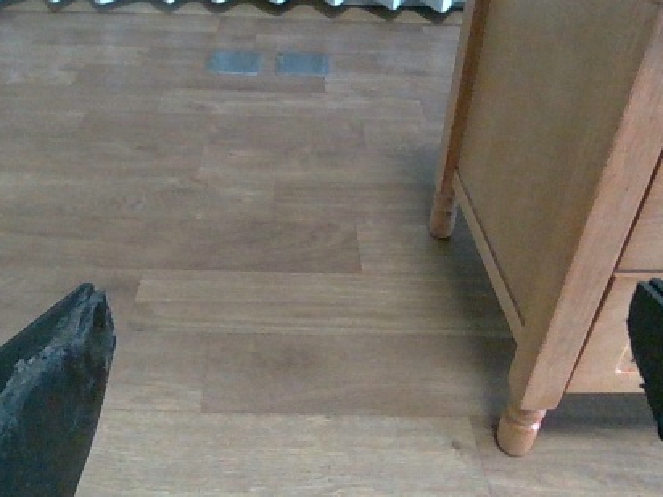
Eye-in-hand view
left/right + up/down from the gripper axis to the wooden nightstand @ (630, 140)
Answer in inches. 8.7 right, then 5.3 down
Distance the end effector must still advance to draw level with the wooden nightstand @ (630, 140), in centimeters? 32.4
